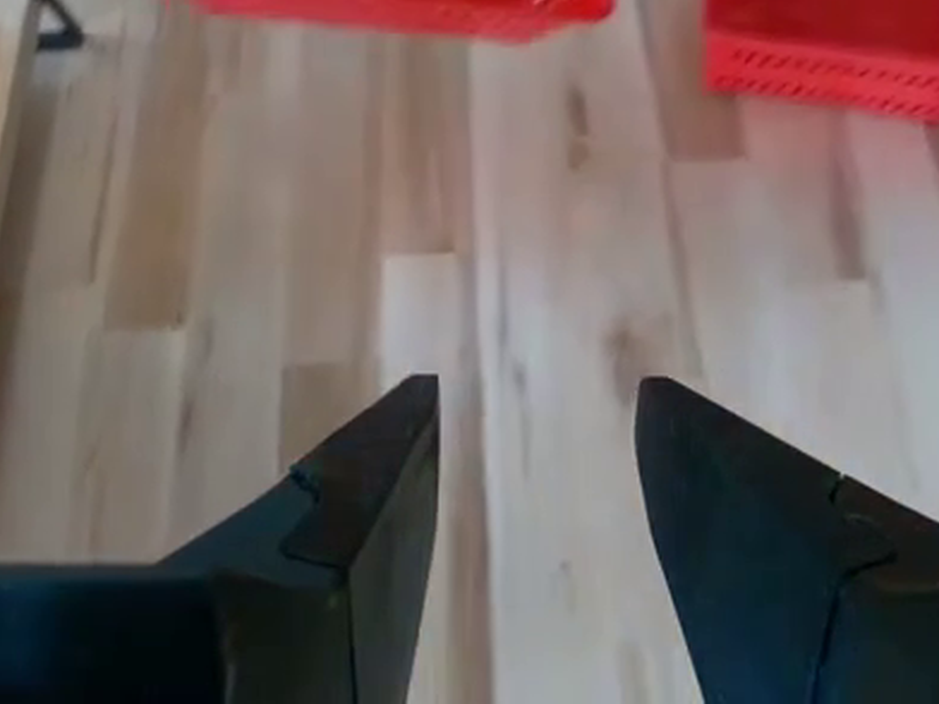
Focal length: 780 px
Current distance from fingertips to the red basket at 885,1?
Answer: Roughly 391 mm.
